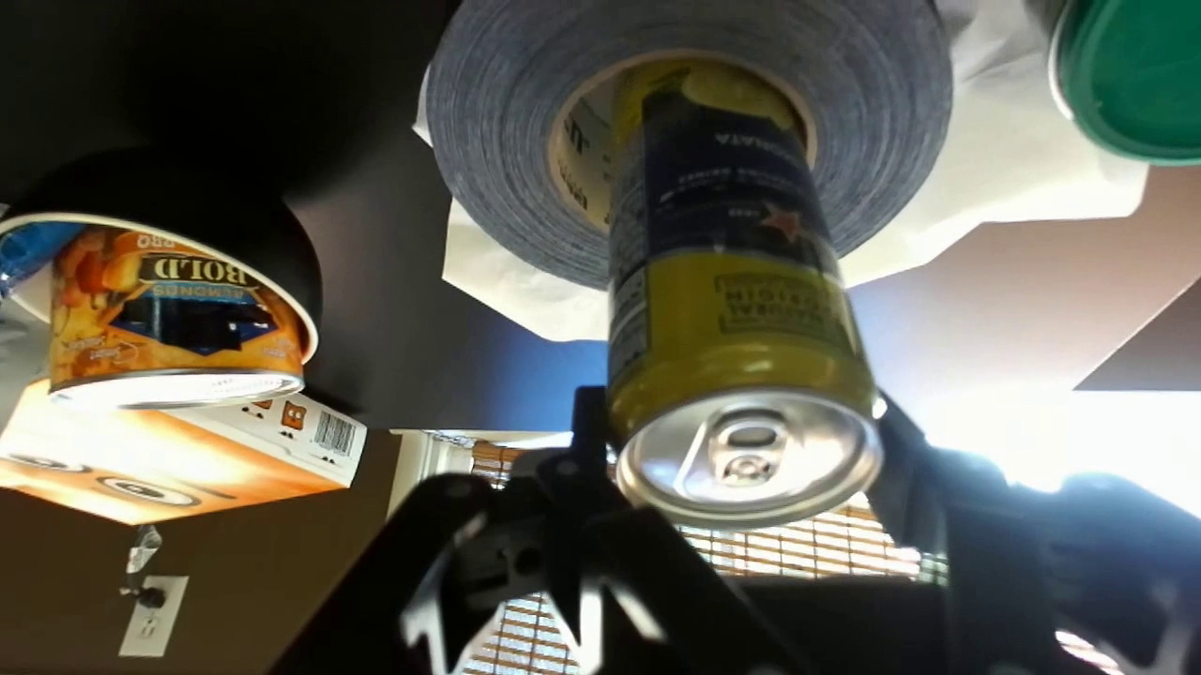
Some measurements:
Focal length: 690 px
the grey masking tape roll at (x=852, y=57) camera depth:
7 in
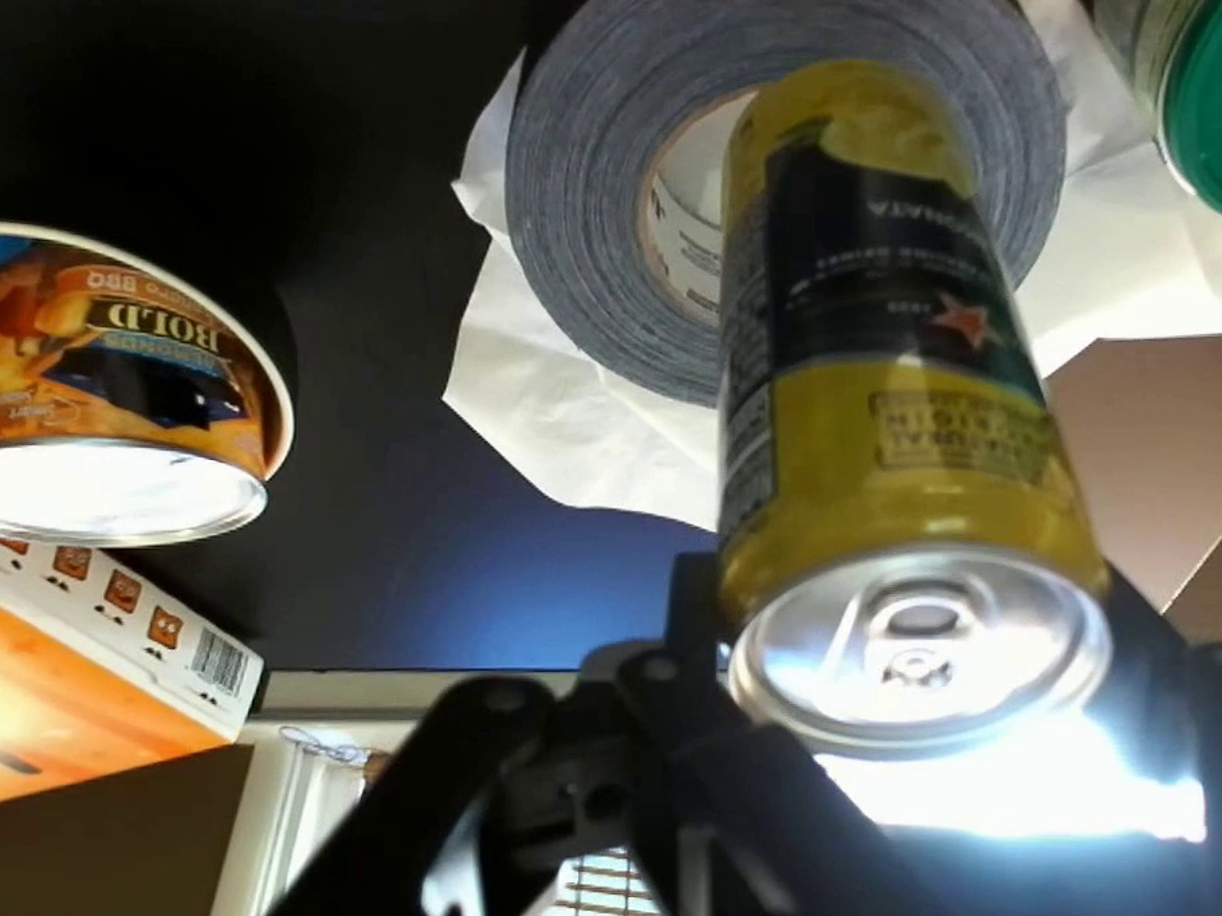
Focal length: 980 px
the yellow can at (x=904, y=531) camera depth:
5 in
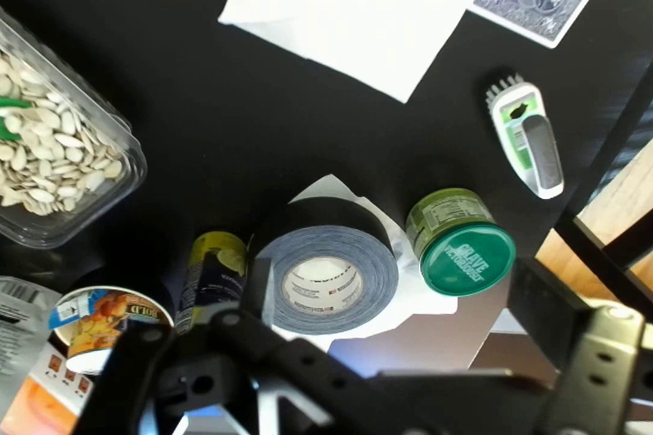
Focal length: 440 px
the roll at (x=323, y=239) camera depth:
16 in
